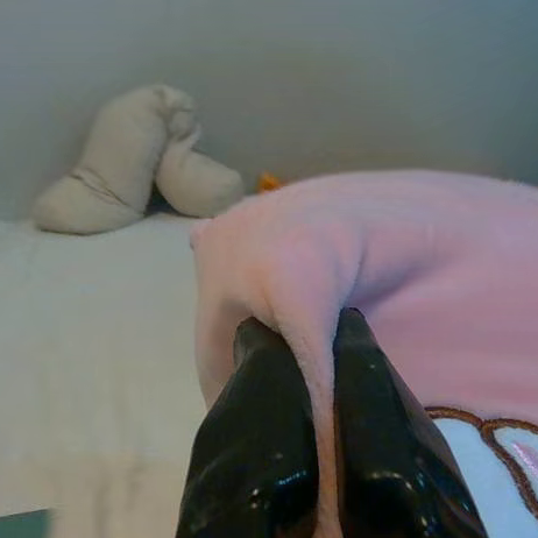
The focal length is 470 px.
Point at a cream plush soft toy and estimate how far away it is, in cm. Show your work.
Position in the image: (143, 136)
Endpoints: (123, 96), (141, 217)
Size in the image = √((141 - 123)² + (217 - 96)²) = 122 px
True size ≈ 25.9 cm
Depth = focal length × true size / size in the image = 470 × 25.9 / 122 = 99.8 cm
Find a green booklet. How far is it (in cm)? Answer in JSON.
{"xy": [16, 536], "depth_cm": 36.5}
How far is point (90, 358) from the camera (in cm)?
60.4
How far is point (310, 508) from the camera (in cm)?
6.0
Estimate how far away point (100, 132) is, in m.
1.003
